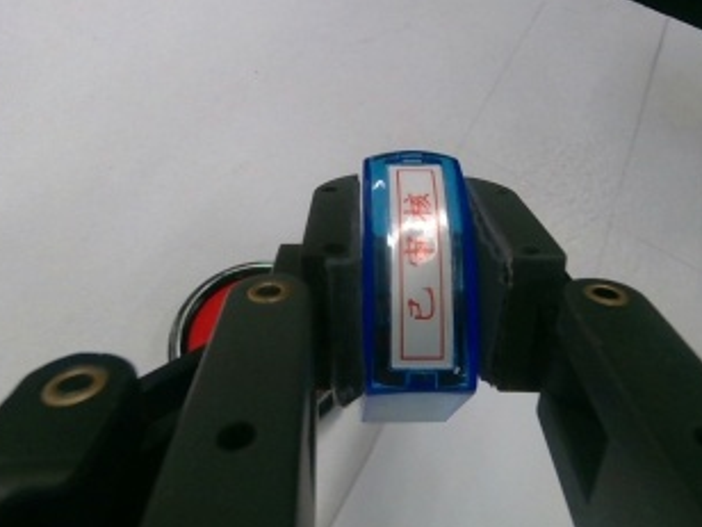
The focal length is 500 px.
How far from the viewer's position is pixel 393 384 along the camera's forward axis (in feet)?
0.306

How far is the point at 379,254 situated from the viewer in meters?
0.095

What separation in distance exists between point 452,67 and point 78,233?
0.755 feet

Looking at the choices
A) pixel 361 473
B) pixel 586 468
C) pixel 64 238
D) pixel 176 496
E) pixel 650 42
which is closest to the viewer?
pixel 176 496

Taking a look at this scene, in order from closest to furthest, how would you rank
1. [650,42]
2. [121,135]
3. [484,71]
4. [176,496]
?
[176,496] < [121,135] < [484,71] < [650,42]

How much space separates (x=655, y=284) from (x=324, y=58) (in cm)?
22.0

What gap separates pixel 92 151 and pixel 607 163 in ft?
0.904

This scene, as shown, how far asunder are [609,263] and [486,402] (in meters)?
0.107

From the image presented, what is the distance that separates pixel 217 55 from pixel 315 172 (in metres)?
0.096

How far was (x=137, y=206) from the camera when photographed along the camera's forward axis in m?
0.222

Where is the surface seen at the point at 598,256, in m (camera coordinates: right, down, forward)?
(0.127, -0.004, 0.247)

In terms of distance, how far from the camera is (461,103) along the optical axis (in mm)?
291

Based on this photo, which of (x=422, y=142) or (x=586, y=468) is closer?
(x=586, y=468)

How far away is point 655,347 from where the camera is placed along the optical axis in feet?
0.212

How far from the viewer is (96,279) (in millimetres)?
201

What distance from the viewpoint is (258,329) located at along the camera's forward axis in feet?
0.233

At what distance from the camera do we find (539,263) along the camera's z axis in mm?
81

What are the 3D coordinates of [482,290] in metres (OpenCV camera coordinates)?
(0.025, 0.005, 0.093)

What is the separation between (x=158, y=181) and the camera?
0.754ft

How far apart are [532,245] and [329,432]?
4.91 inches

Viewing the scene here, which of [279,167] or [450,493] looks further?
[279,167]

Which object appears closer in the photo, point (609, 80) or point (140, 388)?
point (140, 388)

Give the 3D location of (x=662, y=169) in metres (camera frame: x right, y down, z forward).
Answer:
(0.188, -0.057, 0.289)
